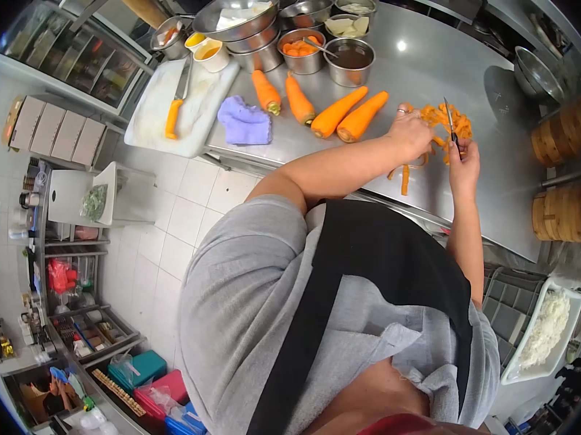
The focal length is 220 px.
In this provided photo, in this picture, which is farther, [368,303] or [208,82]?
[208,82]

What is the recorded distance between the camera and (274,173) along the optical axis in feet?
1.06

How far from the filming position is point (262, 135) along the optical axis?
1.656 feet

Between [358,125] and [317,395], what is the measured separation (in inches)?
18.36

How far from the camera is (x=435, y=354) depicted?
0.14 meters

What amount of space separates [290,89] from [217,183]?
1090 mm

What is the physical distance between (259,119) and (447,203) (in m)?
0.49

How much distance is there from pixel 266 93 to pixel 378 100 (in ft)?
0.88

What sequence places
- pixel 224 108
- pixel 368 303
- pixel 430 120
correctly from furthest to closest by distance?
pixel 224 108 → pixel 430 120 → pixel 368 303

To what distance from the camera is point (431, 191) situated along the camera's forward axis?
17.29 inches

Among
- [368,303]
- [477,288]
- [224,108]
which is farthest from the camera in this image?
[224,108]

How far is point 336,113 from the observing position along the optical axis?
45.8cm

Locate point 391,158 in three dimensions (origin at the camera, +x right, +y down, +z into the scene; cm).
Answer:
(17.0, -9.9, 33.8)

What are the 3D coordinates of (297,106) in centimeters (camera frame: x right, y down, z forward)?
(1.5, -25.6, 46.7)

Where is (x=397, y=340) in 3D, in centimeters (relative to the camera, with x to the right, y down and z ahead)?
(7.7, 8.8, 12.9)

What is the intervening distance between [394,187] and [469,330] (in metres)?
0.35

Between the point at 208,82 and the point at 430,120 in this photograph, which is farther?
the point at 208,82

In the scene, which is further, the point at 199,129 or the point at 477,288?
the point at 199,129

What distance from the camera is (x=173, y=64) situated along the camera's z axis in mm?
598

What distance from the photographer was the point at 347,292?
0.549 feet

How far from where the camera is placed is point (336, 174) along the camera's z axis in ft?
1.04

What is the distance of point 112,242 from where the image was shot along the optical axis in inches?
68.12

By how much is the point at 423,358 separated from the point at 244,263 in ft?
0.58
